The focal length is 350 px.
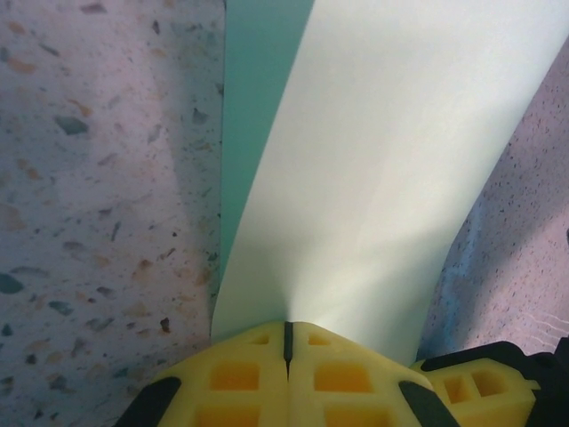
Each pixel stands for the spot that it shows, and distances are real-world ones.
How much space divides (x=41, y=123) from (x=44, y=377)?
44mm

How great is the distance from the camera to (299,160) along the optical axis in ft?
0.266

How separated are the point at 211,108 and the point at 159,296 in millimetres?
39

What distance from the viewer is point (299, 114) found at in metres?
0.078

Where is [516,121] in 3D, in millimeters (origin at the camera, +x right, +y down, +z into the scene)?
(106, -42, 156)

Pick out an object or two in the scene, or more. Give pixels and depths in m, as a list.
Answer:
- paper (382,170): 0.101 m

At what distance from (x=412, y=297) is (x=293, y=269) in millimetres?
69

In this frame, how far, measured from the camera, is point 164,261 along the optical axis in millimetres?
69

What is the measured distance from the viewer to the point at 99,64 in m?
0.054

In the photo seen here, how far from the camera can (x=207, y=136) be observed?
0.223 ft

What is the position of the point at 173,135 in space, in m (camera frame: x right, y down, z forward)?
(-0.020, -0.014, 0.064)

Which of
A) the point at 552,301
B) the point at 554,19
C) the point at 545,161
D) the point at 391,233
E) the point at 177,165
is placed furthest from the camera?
the point at 552,301

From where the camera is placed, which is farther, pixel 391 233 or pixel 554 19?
pixel 554 19

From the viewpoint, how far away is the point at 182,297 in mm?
73

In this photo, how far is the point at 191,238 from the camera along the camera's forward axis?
71 millimetres

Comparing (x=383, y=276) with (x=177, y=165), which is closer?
(x=177, y=165)

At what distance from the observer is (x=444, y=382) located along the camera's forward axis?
135 millimetres

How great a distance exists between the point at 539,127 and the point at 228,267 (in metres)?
0.183
